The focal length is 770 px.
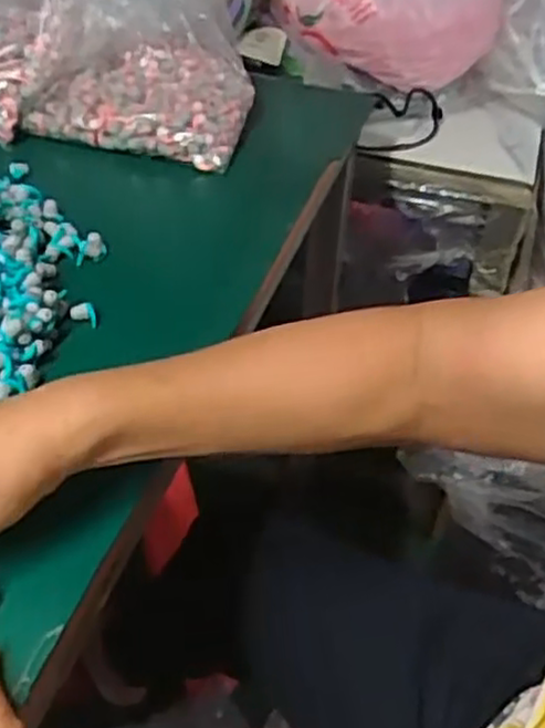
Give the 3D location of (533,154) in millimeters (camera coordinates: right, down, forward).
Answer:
(298, -239, 881)

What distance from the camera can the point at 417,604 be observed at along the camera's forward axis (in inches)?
22.18

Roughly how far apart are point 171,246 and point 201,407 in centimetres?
35.8

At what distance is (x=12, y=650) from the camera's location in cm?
34.0

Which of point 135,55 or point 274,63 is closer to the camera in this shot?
point 135,55

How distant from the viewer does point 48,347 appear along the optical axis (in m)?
0.476

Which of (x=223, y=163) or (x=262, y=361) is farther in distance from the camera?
(x=223, y=163)

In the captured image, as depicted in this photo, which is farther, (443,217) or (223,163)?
(443,217)

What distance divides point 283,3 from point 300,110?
172 mm

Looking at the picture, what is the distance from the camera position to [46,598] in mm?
361

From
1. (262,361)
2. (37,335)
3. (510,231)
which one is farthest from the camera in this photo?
(510,231)

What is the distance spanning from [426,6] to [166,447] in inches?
24.57

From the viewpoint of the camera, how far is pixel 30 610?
355 mm

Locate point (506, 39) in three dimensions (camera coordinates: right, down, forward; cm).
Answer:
(26.9, -37.2, 89.0)

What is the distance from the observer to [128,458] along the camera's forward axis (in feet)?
1.222

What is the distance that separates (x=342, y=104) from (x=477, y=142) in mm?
183

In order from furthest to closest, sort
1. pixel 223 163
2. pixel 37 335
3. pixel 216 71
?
pixel 216 71, pixel 223 163, pixel 37 335

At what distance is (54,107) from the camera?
2.248 feet

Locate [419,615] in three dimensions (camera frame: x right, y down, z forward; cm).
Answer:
(10.8, 18.5, 56.0)

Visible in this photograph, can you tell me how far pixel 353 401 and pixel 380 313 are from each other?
51 millimetres

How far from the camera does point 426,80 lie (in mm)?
849

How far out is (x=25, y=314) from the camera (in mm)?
469

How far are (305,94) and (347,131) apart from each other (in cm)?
6.9
